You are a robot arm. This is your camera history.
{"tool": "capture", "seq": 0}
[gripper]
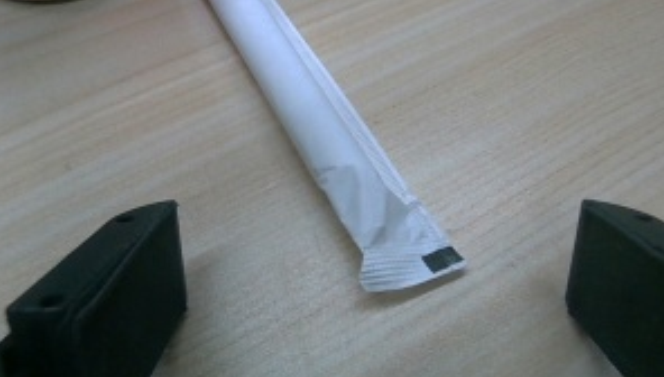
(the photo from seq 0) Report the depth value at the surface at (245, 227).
Approximately 4.3 inches
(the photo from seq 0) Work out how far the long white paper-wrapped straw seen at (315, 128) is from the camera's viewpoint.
Approximately 4.5 inches
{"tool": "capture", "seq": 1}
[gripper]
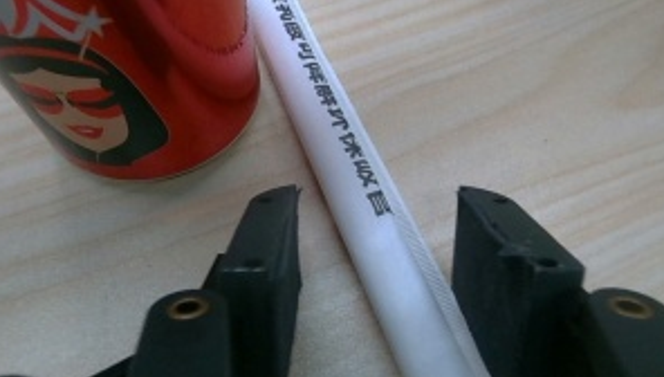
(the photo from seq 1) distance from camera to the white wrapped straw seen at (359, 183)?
Approximately 4.4 inches
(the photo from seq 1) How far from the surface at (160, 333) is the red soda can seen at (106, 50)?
Approximately 1.9 inches
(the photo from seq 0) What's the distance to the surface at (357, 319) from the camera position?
Approximately 3.9 inches
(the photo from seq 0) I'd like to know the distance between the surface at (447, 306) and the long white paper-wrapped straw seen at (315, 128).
Approximately 1.9 inches
